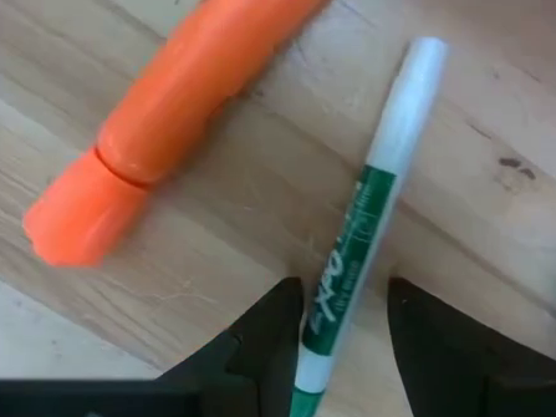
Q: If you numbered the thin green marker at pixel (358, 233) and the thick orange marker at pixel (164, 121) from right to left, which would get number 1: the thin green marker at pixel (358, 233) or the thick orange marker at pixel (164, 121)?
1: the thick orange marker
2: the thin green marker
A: 2
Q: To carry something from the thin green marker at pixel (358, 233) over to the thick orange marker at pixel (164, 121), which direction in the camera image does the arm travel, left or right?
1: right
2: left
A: 2
